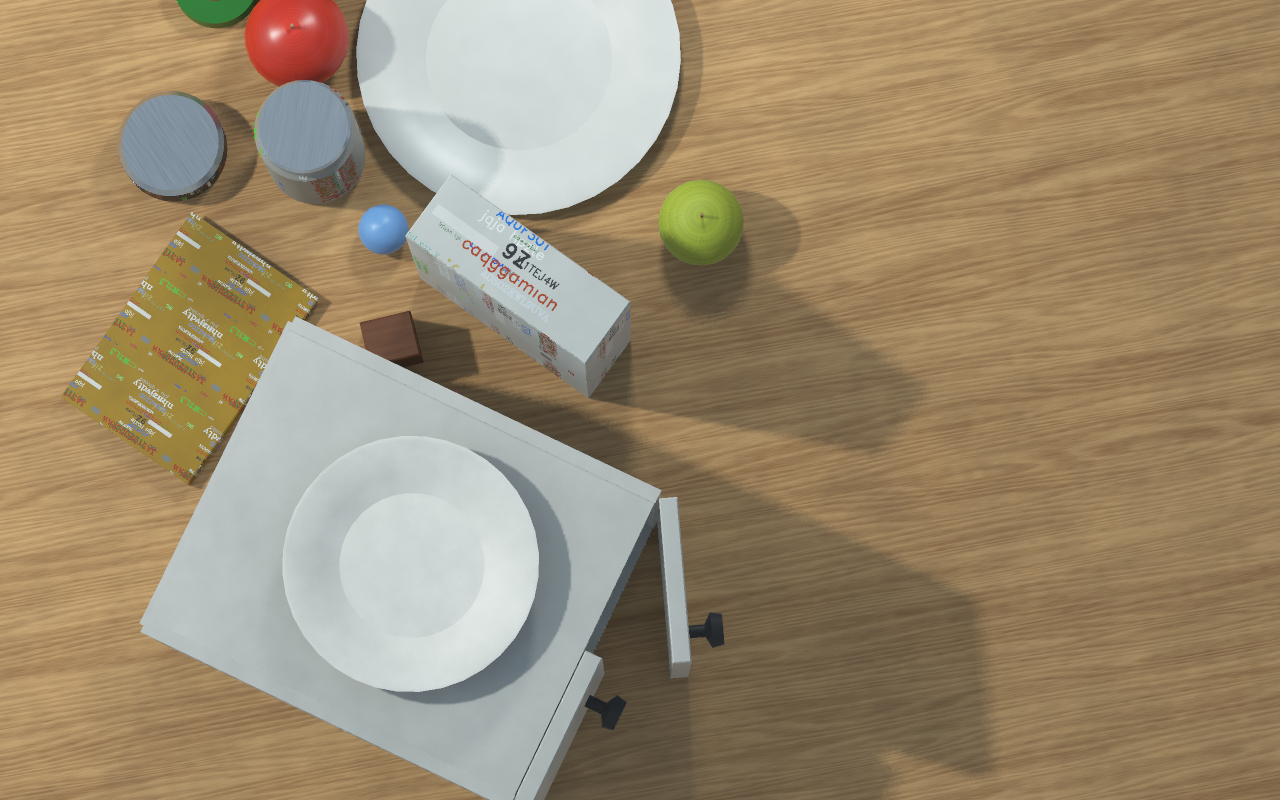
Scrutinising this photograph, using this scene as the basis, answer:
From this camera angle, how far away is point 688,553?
10.898 feet

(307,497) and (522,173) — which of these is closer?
(307,497)

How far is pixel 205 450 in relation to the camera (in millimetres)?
3318

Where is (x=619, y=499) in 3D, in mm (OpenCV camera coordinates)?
(-15, 74, 3110)

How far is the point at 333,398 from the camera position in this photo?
3119mm

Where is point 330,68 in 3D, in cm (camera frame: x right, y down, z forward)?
(-24.6, -26.3, 331.6)

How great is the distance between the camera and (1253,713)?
3.31 metres

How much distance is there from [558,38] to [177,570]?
0.57 meters

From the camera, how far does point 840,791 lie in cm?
330.0

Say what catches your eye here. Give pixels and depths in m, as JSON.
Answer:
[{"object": "block", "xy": [393, 339], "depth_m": 3.289}, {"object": "jar", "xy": [310, 141], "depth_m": 3.224}]

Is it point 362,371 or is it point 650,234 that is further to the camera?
point 650,234

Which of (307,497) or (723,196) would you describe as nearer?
(307,497)

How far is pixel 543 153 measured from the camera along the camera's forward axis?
3.35m

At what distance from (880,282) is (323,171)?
45.9 centimetres

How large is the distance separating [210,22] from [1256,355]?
0.88 metres

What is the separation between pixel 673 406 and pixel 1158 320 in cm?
39.4

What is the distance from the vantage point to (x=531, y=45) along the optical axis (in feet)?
11.04

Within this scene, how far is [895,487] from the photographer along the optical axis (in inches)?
131.03
